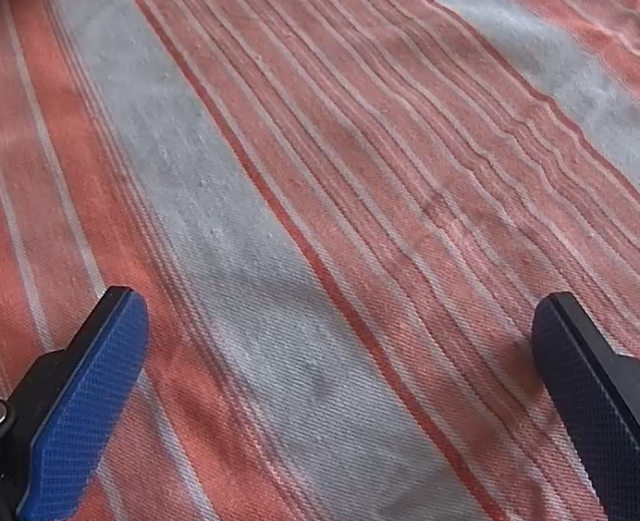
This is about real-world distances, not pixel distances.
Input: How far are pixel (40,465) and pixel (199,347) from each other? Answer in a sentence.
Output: The distance separating pixel (40,465) and pixel (199,347) is roughly 54 millimetres.
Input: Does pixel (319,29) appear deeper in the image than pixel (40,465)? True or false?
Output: true
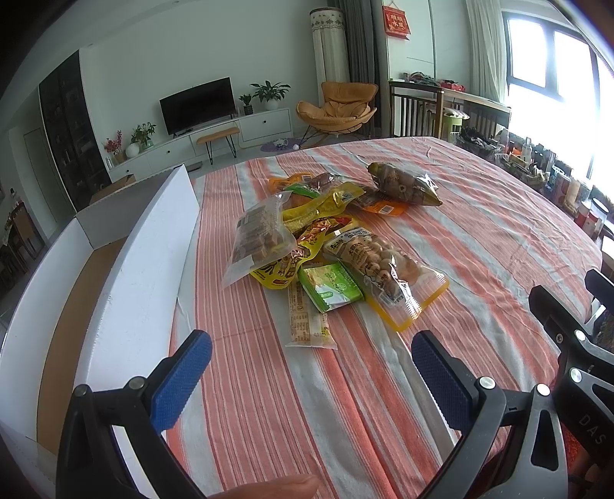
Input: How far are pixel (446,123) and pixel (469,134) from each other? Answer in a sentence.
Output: The distance separating pixel (446,123) and pixel (469,134) is roughly 1138 millimetres.
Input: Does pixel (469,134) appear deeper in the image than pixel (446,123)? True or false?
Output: false
